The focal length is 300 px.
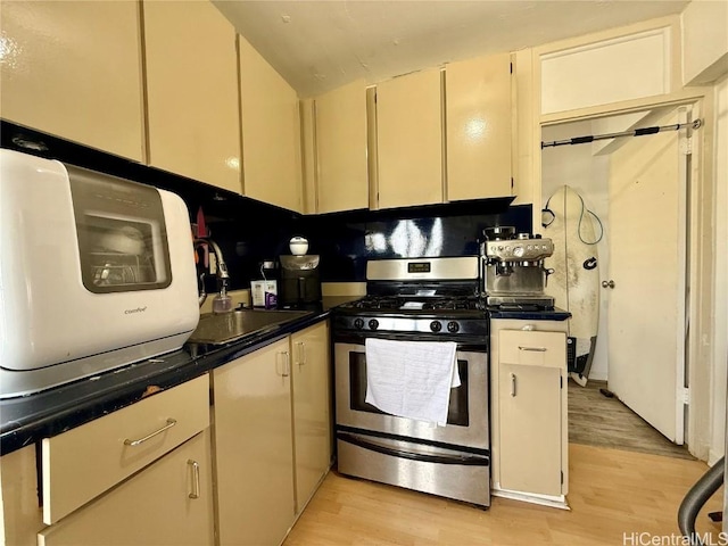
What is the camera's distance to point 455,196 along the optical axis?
176 centimetres

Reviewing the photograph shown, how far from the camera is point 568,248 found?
9.57ft

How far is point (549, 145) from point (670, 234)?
3.10 ft

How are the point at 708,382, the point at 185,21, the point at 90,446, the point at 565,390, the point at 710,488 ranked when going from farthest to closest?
the point at 708,382
the point at 565,390
the point at 185,21
the point at 710,488
the point at 90,446

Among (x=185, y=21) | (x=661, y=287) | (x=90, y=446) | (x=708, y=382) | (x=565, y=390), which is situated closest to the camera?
(x=90, y=446)

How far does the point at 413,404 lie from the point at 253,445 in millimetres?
746

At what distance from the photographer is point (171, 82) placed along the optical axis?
1.04 metres

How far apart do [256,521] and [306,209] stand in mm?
1640

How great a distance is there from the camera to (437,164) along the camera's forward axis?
1.79 m

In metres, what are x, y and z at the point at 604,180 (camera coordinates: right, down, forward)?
(2.33, -0.90, 2.89)

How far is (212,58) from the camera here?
48.0 inches

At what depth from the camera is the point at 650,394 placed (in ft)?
6.79

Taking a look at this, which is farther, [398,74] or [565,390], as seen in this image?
[398,74]

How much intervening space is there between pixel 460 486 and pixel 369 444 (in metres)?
0.47

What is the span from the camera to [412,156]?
72.1 inches

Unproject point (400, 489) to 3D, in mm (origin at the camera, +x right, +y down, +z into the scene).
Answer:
(195, 1145, 1573)

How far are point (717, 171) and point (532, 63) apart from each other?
1.18 metres

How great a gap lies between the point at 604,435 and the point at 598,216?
6.49 feet

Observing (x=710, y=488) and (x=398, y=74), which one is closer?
(x=710, y=488)

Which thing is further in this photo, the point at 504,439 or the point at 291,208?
the point at 291,208

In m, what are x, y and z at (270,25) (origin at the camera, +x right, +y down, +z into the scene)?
(-0.49, -1.30, 1.56)

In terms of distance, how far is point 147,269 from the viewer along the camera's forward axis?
818 millimetres

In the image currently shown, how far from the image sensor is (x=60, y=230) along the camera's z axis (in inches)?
24.2
